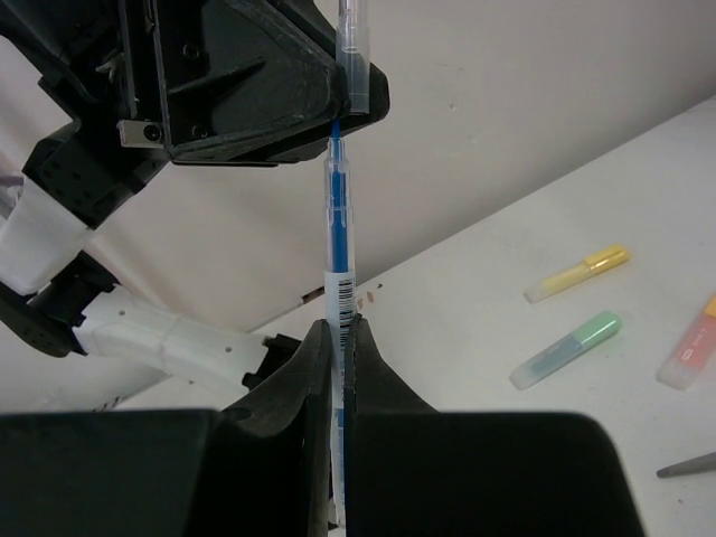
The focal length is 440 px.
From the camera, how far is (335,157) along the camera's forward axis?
0.432 ft

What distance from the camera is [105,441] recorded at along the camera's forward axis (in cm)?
3.3

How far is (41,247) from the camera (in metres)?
0.353

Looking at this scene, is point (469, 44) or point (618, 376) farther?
point (469, 44)

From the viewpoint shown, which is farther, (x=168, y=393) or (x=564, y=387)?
(x=168, y=393)

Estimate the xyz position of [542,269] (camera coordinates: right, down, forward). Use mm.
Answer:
(228, -3, 554)

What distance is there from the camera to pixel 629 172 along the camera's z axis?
604 millimetres

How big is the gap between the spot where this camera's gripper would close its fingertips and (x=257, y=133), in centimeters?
7.0

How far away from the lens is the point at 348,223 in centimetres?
13.6

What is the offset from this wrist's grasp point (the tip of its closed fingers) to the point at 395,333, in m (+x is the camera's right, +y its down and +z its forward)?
(0.053, 0.065, 0.453)

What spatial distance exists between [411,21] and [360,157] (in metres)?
0.193

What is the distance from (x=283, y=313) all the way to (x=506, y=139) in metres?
0.475

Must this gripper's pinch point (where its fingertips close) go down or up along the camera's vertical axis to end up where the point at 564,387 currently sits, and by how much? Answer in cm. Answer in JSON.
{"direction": "down", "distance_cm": 9.2}

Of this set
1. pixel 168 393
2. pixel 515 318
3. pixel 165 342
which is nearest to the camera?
pixel 165 342

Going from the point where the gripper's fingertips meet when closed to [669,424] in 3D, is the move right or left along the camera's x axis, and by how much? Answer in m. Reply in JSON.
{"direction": "right", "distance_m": 0.255}

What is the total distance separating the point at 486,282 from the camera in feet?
1.926

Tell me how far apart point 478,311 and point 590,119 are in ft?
1.220

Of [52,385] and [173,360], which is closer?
[173,360]

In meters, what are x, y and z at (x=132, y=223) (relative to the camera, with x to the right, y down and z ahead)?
(-0.352, -0.075, 0.680)

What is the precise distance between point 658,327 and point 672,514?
0.173 metres

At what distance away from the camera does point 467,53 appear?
24.09 inches

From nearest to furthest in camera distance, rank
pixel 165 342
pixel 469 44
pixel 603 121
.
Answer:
pixel 165 342 → pixel 469 44 → pixel 603 121

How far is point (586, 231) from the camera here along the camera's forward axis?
563 millimetres

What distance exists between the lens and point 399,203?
71.4 cm

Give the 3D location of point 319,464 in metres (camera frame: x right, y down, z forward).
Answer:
(-0.006, 0.030, 0.069)

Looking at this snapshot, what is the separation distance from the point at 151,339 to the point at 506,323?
38.6 cm

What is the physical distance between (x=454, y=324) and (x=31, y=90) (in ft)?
2.017
